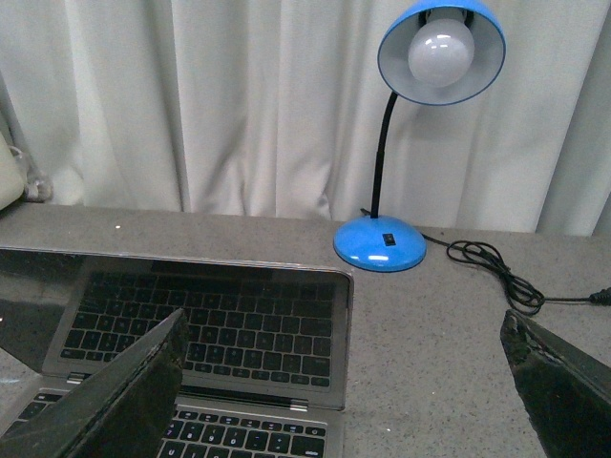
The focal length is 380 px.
> Determine whether the blue lamp at 382,244 is located at a distance greater than 20 centimeters from the camera. Yes or no?
Yes.
> Work out how far the spot at 398,156 is from the blue lamp at 382,244. Reply in plain English.
They're about 14.8 centimeters apart.
> Find the distance between the spot at 537,219 and the spot at 467,182. Reply in plain English.
Around 13.6 centimeters.
> Camera-to-spot at 300,208 range? Reply in plain English.
That's 67.1 centimeters.
> Please verify whether the lens is less than 100 centimeters from the spot at 537,219. Yes or no?
Yes.
> The spot at 308,420 — depth? Reply in plain English.
Approximately 34.3 centimeters.
> The spot at 467,182 — depth? Reply in plain English.
Approximately 62.7 centimeters.
> Where along the depth axis is the spot at 273,227, counting from the camera? Reply in plain English.
Its depth is about 65.8 centimeters.
